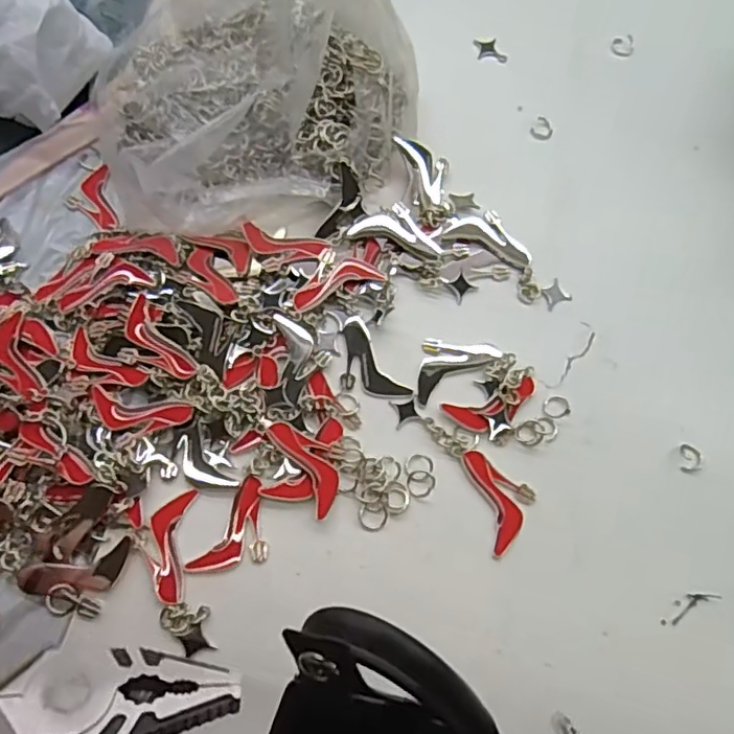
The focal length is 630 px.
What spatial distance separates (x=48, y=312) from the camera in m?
0.305

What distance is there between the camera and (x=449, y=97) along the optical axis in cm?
36.4

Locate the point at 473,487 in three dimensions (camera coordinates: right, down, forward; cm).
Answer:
(4.8, 5.4, 28.5)

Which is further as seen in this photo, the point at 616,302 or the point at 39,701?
the point at 616,302

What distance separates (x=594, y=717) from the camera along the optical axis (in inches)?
10.07

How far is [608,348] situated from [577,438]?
0.050 metres

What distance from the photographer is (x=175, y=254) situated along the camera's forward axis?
31.8 centimetres

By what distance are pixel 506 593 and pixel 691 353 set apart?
0.152m

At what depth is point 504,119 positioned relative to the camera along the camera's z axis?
367 millimetres

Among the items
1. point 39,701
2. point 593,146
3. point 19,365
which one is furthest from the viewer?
point 593,146

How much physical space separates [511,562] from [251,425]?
0.131 meters

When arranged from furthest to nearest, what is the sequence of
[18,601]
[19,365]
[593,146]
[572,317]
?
[593,146] > [572,317] > [19,365] > [18,601]

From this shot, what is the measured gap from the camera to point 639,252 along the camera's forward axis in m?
0.338

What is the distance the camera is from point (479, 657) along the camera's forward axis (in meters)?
0.259

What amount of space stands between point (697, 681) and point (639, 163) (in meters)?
0.266

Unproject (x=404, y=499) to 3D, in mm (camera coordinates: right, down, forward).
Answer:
(17, 59, 282)

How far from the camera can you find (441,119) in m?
0.357

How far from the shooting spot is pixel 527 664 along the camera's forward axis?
0.261 meters

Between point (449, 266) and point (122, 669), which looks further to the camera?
point (449, 266)

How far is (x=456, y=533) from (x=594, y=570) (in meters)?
0.063

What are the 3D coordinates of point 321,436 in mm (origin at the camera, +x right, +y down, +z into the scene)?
(-21, 32, 288)

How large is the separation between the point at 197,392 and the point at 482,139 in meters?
0.213

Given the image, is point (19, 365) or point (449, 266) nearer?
point (19, 365)
